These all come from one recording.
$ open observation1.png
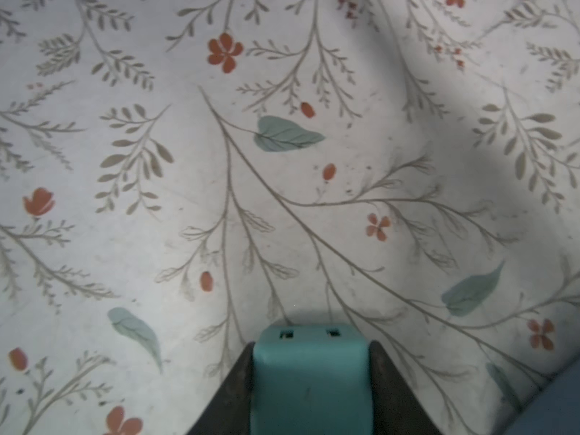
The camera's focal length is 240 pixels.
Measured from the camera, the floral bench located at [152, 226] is eleven centimetres away.
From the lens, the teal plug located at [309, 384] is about eight centimetres away.
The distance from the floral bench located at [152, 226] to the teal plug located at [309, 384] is nine centimetres.
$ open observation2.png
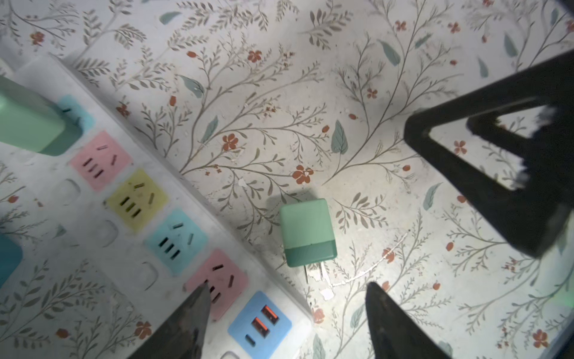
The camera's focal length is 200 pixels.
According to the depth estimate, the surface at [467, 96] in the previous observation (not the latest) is twelve centimetres from the camera.
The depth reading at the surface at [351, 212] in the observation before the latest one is eleven centimetres.
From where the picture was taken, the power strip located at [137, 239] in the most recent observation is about fifteen centimetres away.
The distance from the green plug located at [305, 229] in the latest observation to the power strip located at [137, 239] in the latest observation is twelve centimetres.
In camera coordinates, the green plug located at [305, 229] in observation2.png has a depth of sixteen centimetres.
